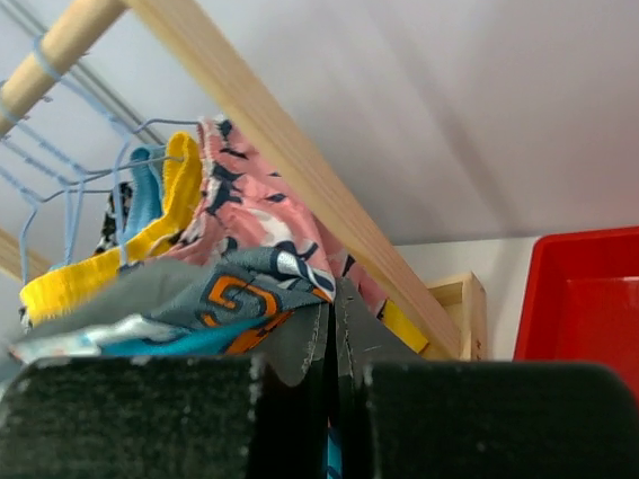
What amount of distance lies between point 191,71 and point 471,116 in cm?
37.1

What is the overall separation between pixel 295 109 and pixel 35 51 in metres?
0.38

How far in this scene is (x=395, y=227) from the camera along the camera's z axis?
812mm

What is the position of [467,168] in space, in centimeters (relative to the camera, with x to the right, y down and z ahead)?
(21.3, -10.6, 62.4)

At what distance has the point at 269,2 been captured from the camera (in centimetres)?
55.1

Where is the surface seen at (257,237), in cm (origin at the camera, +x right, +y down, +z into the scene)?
(-6.2, -0.5, 44.0)

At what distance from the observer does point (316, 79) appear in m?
0.62

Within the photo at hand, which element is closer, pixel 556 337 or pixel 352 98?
pixel 556 337

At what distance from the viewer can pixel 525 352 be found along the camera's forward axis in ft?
1.48

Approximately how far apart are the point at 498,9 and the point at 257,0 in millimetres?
299

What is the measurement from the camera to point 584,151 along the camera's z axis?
20.32 inches

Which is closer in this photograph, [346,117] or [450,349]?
[450,349]

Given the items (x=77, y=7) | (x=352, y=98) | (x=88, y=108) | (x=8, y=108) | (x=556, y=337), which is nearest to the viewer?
(x=77, y=7)

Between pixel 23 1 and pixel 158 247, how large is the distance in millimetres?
543

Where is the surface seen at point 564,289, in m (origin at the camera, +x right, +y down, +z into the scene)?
(0.305, 0.061, 0.535)

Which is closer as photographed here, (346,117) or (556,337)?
(556,337)

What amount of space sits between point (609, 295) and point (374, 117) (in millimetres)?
381

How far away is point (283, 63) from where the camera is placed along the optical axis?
2.043ft

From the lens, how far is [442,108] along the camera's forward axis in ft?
1.85

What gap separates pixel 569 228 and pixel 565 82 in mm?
242

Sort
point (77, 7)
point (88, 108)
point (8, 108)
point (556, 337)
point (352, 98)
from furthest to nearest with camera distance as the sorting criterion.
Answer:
point (88, 108) > point (352, 98) > point (556, 337) > point (8, 108) > point (77, 7)

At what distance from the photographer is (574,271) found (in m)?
0.54

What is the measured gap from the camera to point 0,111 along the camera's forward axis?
419mm
